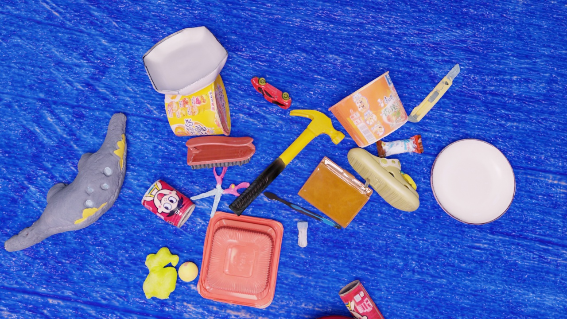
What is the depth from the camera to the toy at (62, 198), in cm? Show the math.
Opposite edges: (125, 115), (7, 251)
True size across the line of sight ≈ 37.2 cm
Size in the image = √((125 - 7)² + (251 - 115)²) = 180 px
Focal length ≈ 410 px
Distance = focal length · true size / size in the image = 410 · 37.2 / 180 = 84.7 cm
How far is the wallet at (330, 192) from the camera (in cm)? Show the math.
Opposite edges: (310, 175), (359, 210)
True size across the line of sight ≈ 13.2 cm
Size in the image = √((359 - 310)² + (210 - 175)²) = 60 px
Distance = focal length · true size / size in the image = 410 · 13.2 / 60 = 90.2 cm
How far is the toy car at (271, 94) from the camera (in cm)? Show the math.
Opposite edges: (250, 79), (290, 104)
True size across the line of sight ≈ 10.6 cm
Size in the image = √((290 - 250)² + (104 - 79)²) = 47 px
Distance = focal length · true size / size in the image = 410 · 10.6 / 47 = 92.5 cm
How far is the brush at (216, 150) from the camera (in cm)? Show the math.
Opposite edges: (187, 154), (255, 148)
True size across the line of sight ≈ 14.7 cm
Size in the image = √((255 - 187)² + (154 - 148)²) = 68 px
Distance = focal length · true size / size in the image = 410 · 14.7 / 68 = 88.6 cm
